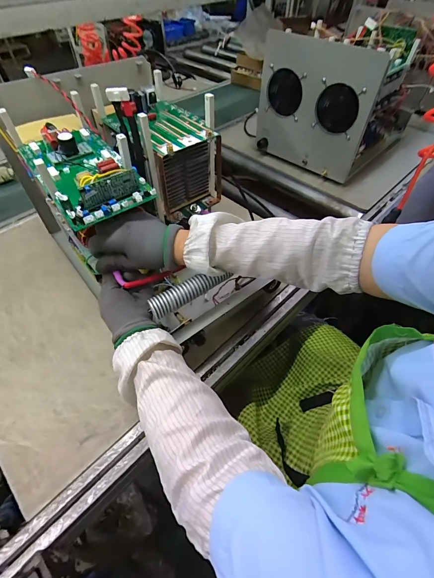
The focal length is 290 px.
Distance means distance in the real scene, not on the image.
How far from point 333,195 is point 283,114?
0.273 m

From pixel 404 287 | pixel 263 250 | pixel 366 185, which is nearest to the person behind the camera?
pixel 404 287

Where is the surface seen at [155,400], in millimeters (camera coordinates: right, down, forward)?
(-70, 128, 337)

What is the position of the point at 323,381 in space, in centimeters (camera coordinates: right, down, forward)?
(21.9, 19.2, 60.5)

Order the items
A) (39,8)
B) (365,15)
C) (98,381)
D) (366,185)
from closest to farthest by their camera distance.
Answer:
(98,381), (39,8), (366,185), (365,15)

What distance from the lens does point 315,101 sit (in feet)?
2.503

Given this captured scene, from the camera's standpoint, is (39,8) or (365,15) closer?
(39,8)

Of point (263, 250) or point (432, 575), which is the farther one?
point (263, 250)

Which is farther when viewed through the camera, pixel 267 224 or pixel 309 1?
pixel 309 1

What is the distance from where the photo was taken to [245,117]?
113.8 centimetres

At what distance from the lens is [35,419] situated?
45.1 centimetres

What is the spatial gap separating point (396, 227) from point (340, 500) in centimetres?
27.2

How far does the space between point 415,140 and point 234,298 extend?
3.346 ft

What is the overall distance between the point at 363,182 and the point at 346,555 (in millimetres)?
917

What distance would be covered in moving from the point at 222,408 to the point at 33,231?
2.168 ft

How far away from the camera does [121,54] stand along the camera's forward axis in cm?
103.3

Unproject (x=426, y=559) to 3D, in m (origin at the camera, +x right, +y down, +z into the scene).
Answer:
(0.102, 0.132, 0.143)

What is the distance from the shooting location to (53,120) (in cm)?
53.6

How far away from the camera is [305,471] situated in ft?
1.437

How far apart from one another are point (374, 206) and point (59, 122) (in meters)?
0.768

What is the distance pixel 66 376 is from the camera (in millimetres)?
493

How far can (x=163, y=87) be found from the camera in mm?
1266

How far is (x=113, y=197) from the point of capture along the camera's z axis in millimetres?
404
